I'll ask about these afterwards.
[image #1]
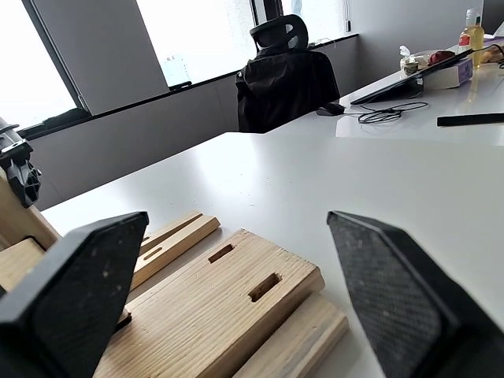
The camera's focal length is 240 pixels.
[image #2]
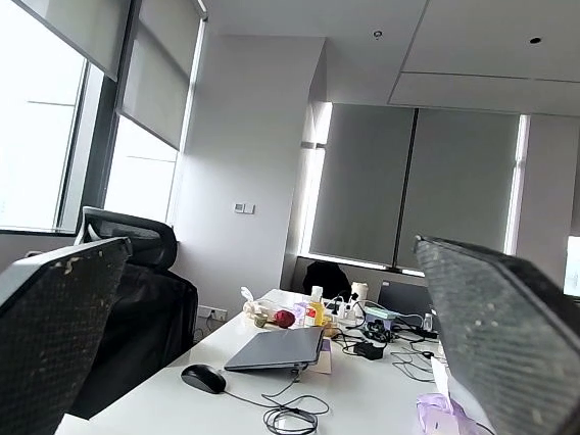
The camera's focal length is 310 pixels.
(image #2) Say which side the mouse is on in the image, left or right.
left
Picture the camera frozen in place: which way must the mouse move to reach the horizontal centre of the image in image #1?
left
